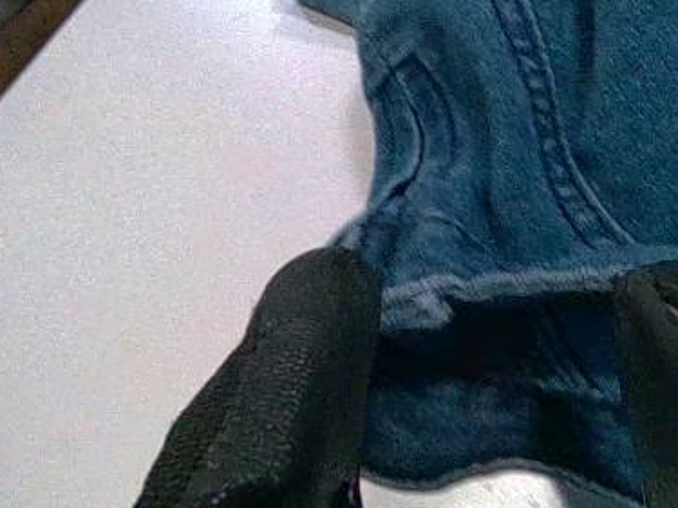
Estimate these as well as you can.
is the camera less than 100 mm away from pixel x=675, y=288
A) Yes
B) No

A) Yes

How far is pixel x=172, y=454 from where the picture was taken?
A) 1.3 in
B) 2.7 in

B) 2.7 in

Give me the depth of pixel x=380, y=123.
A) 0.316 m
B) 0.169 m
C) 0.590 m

B) 0.169 m

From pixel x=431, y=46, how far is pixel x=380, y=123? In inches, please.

0.9 in

